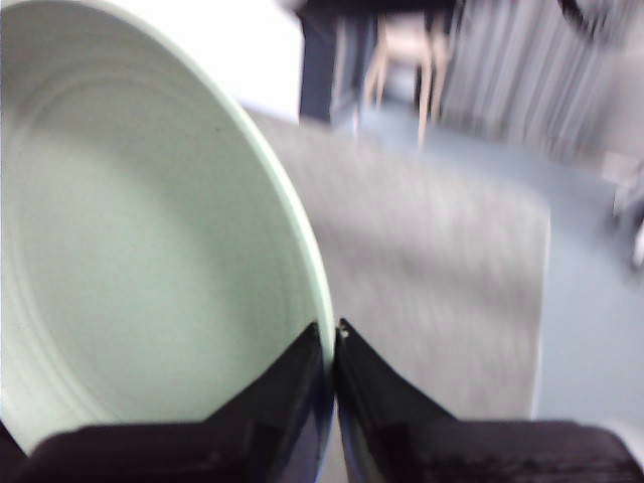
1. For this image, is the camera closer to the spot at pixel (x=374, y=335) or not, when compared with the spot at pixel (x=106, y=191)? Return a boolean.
false
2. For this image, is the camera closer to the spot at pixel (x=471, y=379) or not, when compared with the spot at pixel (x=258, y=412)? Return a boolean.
false
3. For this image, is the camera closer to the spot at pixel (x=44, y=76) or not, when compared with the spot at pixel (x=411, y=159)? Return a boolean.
true
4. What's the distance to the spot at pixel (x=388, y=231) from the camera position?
roughly 630 mm
